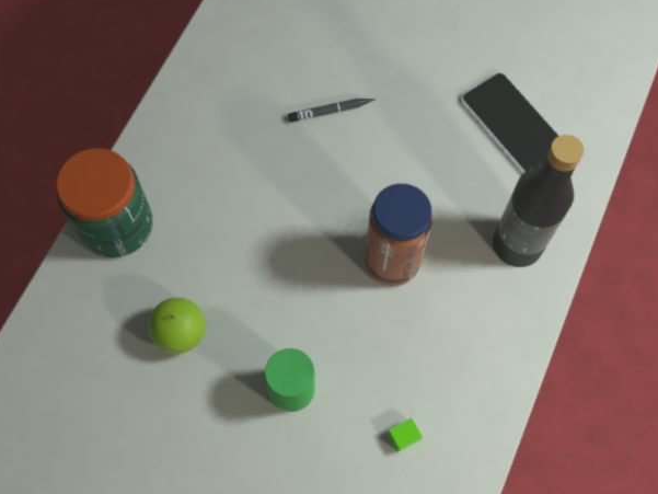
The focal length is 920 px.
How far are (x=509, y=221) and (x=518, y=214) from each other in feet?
0.104

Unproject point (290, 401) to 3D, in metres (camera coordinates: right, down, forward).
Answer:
(-0.039, 0.159, 0.944)

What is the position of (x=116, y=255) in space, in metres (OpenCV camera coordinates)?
(-0.241, 0.010, 1.045)

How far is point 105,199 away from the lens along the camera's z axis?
95.7cm

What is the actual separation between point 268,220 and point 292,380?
224 millimetres

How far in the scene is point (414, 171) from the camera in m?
1.103

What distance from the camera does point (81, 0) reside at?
2.171 m

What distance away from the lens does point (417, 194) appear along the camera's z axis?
3.056 ft

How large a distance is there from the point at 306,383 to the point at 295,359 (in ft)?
0.090

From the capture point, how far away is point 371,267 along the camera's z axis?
40.20 inches

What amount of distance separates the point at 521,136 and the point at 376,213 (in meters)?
0.285

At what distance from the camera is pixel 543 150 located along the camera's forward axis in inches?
43.57

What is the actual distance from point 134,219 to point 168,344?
14.1 centimetres

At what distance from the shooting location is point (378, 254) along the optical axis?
0.973 metres

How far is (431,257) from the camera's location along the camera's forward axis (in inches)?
41.78

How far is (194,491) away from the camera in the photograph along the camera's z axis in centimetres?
95.9

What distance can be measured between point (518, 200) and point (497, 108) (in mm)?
226

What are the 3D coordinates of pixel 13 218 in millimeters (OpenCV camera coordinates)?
(-669, -60, 1957)
